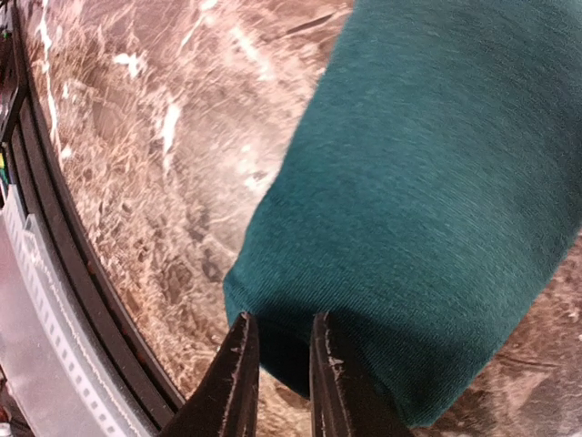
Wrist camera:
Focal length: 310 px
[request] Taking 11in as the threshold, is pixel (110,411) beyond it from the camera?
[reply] no
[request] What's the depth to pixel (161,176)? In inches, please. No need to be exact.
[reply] roughly 5in
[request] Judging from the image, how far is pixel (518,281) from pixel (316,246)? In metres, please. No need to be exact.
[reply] roughly 0.06m
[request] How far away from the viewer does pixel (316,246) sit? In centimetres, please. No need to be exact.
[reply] roughly 9cm
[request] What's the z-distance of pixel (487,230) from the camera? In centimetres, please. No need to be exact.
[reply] roughly 7cm
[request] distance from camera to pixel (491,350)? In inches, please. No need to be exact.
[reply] roughly 3in
